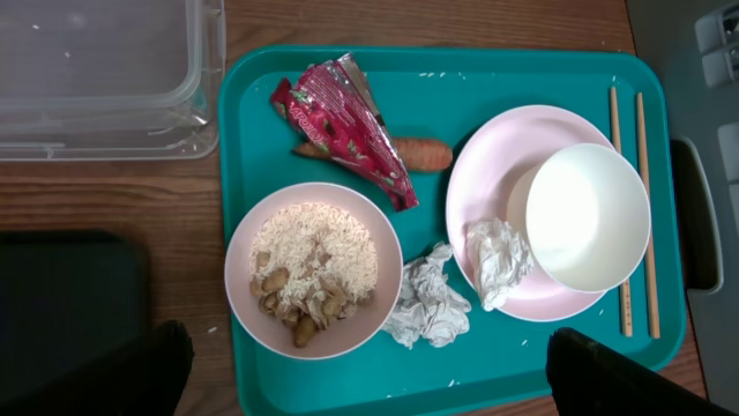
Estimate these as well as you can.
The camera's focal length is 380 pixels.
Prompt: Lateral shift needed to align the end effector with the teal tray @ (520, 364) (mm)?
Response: It's 134 mm right.

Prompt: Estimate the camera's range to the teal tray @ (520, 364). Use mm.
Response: Maybe 335 mm.

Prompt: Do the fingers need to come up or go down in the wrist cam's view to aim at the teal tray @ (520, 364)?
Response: The gripper should go down.

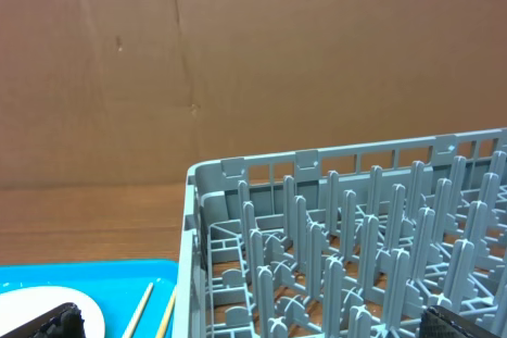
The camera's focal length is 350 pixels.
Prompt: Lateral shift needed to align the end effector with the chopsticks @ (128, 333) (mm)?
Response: It's 113 mm left.

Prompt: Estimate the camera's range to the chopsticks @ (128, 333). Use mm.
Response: Maybe 323 mm.

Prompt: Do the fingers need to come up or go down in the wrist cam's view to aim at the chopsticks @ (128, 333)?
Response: The gripper should go down.

